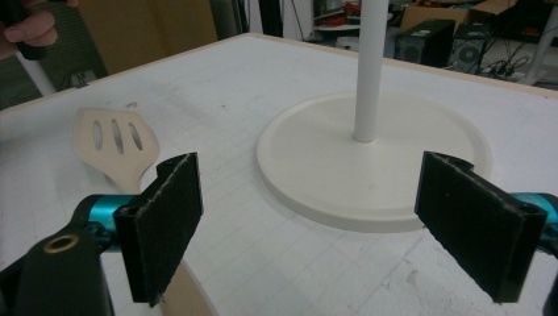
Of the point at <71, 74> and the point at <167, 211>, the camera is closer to the point at <167, 211>.
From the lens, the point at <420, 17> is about 2.3 metres away.
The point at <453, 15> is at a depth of 2.1 metres.
